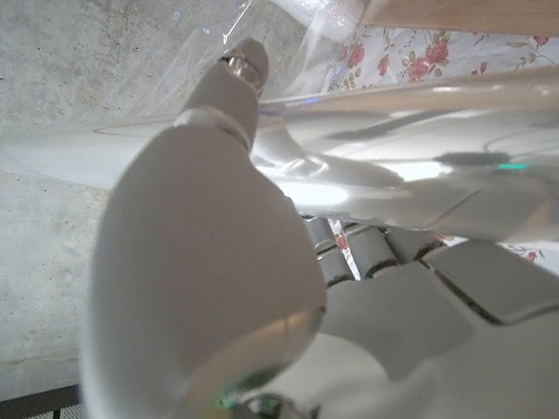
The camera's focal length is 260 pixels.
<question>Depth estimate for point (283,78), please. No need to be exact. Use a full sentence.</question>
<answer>Point (283,78) has a depth from the camera of 95 centimeters.</answer>
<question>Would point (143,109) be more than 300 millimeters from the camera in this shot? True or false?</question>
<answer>true</answer>
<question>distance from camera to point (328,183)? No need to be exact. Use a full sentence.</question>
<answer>From the lens, point (328,183) is about 10 centimeters away.</answer>
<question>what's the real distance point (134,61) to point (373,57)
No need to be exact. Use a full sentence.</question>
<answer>Between point (134,61) and point (373,57), the distance is 65 centimeters.</answer>
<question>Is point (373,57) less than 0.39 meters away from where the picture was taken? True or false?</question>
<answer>false</answer>
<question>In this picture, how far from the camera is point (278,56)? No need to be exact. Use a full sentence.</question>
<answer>Point (278,56) lies at roughly 91 centimeters from the camera.</answer>
